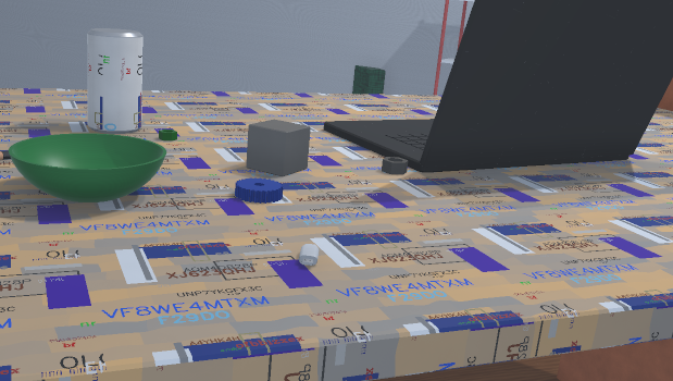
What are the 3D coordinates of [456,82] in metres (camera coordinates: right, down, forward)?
(0.125, -0.113, 0.768)

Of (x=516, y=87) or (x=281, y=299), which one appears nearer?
(x=281, y=299)

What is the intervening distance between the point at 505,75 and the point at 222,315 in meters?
0.483

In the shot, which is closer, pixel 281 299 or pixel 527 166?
pixel 281 299

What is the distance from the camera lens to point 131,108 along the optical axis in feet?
2.867

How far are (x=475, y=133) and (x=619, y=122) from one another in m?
0.229

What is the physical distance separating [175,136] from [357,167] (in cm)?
22.7

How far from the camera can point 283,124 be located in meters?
0.774

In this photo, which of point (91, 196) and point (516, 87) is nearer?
point (91, 196)

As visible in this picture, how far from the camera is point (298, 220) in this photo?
2.037ft

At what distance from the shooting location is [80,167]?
677mm

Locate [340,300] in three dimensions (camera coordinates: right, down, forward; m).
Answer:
(0.003, 0.072, 0.471)

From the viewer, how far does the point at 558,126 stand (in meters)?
0.886

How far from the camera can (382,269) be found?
1.743ft

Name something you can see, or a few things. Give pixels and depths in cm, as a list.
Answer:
- plug [309, 255]: 52.4 cm
- laptop [545, 78]: 82.8 cm
- nut [395, 166]: 80.1 cm
- can [114, 80]: 85.3 cm

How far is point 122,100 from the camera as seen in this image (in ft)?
2.833

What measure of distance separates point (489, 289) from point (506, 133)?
37.1 cm

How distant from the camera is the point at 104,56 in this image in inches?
33.23
